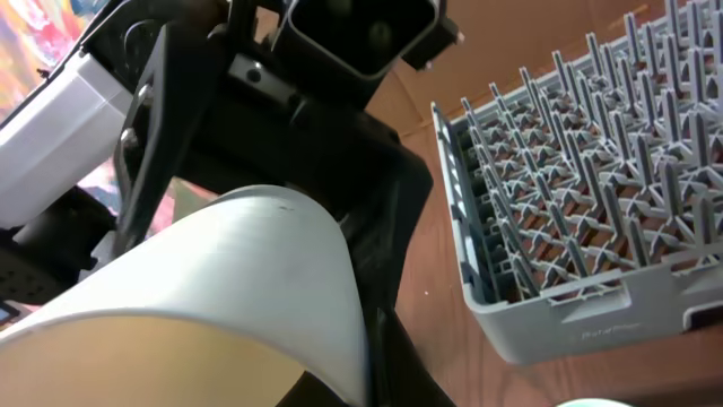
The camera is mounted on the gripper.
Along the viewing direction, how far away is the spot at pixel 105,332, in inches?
About 3.3 in
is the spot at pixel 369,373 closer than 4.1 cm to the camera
No
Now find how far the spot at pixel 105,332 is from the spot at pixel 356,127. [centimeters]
About 11.4 cm
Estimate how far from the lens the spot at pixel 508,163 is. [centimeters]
About 57.4 cm
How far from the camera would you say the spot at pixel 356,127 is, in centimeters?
About 16.0 cm
